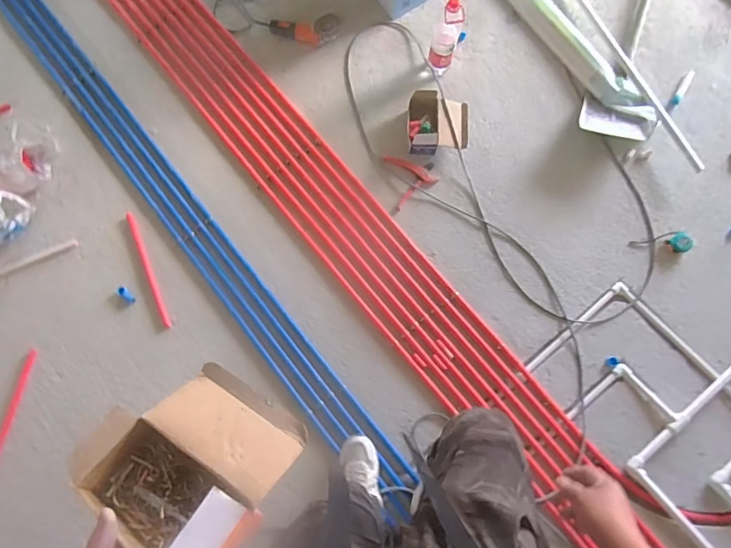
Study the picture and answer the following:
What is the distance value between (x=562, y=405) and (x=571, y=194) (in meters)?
0.72

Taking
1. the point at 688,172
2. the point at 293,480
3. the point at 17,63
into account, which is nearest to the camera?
the point at 293,480

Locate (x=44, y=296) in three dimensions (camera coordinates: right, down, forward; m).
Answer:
(-1.104, 0.077, 1.575)

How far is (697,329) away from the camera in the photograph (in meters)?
1.46

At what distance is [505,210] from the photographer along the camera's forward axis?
5.181 ft

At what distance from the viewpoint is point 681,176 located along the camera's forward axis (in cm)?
159.2

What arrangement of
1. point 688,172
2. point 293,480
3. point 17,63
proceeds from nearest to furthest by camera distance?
1. point 293,480
2. point 688,172
3. point 17,63

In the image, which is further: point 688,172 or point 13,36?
point 13,36

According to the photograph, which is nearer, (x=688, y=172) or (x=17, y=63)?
(x=688, y=172)

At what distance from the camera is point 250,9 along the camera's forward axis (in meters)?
1.80

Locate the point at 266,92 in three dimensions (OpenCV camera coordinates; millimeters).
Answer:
(-376, -687, 1734)

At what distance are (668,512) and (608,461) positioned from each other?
205 millimetres

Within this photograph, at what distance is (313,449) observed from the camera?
1430 millimetres

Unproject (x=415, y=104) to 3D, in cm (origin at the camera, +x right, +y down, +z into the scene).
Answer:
(17.5, -59.9, 161.1)

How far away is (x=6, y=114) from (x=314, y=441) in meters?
1.65

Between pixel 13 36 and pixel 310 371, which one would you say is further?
pixel 13 36

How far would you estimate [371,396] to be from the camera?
1.47 metres

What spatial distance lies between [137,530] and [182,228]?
48.26 inches

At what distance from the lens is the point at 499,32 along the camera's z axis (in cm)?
176.7

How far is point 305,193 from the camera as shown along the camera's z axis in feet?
5.31

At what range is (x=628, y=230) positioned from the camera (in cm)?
154.5

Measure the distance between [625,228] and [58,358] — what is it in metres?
1.96

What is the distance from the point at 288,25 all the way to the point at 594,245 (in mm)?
1390
